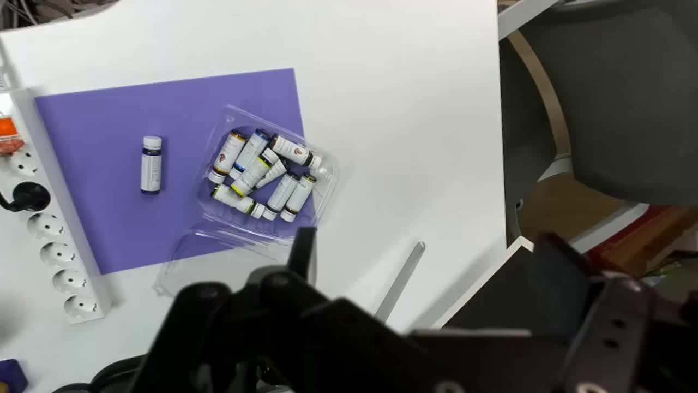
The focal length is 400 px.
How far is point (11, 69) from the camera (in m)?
0.483
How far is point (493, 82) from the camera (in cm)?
66.1
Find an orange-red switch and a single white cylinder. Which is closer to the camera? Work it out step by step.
Orange-red switch: pixel (7, 126), depth ~ 47.1 cm
Single white cylinder: pixel (151, 168), depth ~ 54.2 cm
Compare the depths: 47.1 < 54.2
Answer: orange-red switch
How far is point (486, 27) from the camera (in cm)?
62.6
